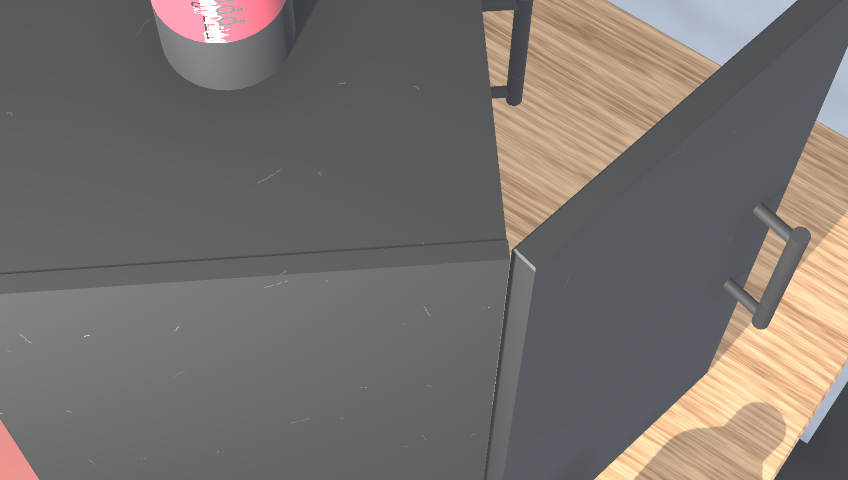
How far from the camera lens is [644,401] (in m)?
1.181

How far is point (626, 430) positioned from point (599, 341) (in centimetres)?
28.6

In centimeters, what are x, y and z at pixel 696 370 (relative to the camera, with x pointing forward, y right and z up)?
(124.9, 19.2, -9.2)

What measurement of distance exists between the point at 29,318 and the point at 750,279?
2.299 ft

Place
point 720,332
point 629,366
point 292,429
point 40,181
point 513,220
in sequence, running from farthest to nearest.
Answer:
point 513,220 → point 720,332 → point 629,366 → point 292,429 → point 40,181

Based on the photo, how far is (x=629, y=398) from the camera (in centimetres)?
113.0

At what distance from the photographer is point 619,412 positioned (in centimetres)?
114.0

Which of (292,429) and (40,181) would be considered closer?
(40,181)

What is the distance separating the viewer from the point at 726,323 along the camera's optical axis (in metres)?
1.201

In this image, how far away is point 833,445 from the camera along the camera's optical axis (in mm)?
1982

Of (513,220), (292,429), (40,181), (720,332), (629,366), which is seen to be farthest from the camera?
(513,220)

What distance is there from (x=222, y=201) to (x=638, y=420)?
536 mm

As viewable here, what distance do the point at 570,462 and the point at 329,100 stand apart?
1.429 feet

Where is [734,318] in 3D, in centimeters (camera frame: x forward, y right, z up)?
(131.6, 23.0, -5.8)

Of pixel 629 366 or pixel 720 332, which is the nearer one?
pixel 629 366

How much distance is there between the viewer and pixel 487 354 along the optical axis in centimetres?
84.6

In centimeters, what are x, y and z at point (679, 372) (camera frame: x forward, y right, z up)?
(120.2, 17.3, -9.0)

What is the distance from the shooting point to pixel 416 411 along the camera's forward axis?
91.3 cm

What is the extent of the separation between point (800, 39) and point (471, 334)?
0.200 metres

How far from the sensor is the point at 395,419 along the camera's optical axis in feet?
3.023

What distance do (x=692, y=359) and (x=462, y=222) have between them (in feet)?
1.599

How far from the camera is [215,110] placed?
77.5 centimetres
